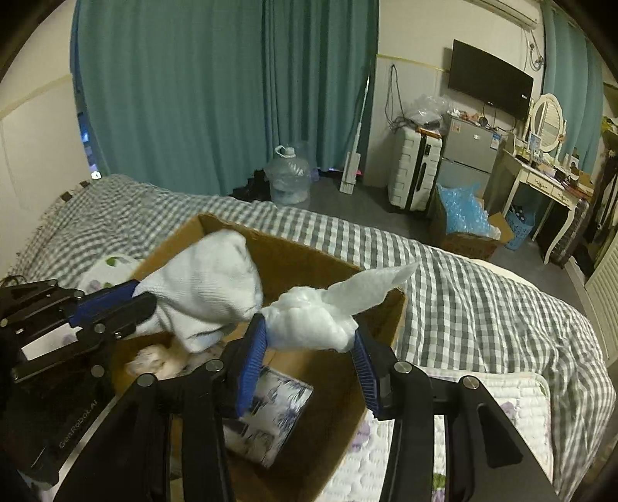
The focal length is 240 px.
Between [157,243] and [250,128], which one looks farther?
[250,128]

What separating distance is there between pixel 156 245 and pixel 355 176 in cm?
172.1

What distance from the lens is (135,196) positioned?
0.50 m

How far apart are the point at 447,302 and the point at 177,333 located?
1.030 feet

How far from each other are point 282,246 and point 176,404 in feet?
0.53

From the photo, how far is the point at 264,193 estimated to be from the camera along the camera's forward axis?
5.695 ft

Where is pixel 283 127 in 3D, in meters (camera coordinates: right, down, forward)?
(-0.215, -1.160, 1.874)

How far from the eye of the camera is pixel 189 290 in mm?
136

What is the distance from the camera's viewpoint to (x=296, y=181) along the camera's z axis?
1.46 metres

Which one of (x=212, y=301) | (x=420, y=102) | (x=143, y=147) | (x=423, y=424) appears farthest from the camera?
(x=420, y=102)

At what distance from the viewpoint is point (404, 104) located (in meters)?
1.42

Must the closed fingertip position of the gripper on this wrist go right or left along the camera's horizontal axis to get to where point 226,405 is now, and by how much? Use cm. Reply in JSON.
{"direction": "left", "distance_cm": 2.7}

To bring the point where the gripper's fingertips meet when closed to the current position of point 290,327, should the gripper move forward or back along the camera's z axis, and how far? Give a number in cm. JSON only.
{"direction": "back", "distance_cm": 2.5}

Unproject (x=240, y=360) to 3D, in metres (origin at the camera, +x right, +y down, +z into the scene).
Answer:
(-0.025, 0.038, 0.081)

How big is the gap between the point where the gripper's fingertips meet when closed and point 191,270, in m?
0.08

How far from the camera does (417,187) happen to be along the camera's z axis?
1.45m

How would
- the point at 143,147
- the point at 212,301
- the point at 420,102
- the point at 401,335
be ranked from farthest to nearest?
the point at 420,102 → the point at 143,147 → the point at 401,335 → the point at 212,301

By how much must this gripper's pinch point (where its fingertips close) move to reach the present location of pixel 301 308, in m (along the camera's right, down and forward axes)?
(-0.004, -0.014, -0.024)

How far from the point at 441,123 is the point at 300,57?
1.22 meters

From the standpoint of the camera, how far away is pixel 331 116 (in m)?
1.72

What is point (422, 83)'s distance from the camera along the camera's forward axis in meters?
1.26

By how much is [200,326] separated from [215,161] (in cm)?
156.3

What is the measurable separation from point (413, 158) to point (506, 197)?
2.652 ft

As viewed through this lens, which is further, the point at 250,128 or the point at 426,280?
the point at 250,128

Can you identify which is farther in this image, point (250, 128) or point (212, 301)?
point (250, 128)

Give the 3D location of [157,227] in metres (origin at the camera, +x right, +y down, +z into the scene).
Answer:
(-0.297, -0.062, 0.400)

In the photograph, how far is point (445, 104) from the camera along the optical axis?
1.22 m
